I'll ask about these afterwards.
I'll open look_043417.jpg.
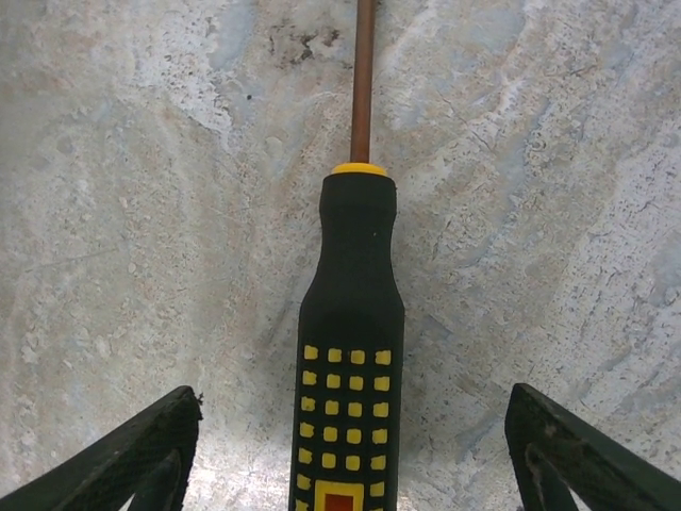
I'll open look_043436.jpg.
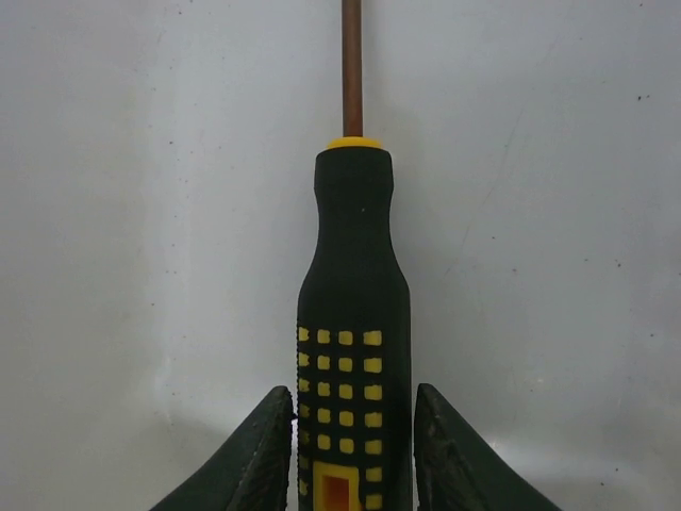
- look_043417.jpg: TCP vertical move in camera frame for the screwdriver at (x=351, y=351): up
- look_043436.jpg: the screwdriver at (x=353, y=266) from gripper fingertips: 3.3 cm
